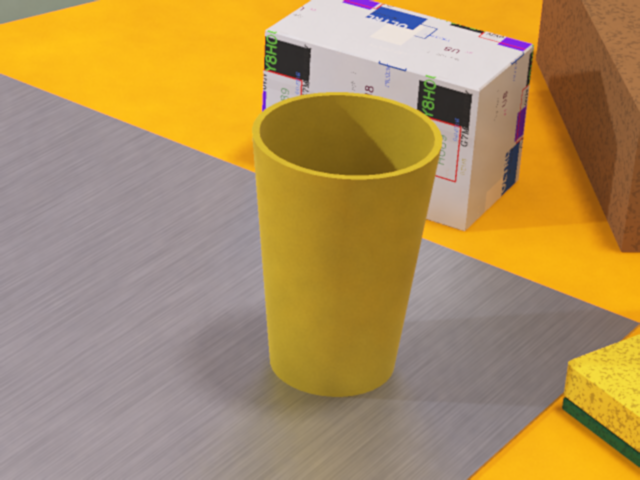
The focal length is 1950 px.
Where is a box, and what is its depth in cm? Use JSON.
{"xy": [422, 77], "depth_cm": 91.7}
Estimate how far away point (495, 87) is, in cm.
92.2
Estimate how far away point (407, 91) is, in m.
0.925
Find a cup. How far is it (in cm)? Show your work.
Pixel: (340, 233)
Edges: (347, 92), (347, 395)
Apparent size = 395 - 92 = 303 px
Real size: about 12.6 cm
Depth = focal length * real size / apparent size = 1950 * 12.6 / 303 = 81.1 cm
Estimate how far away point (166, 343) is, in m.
0.842
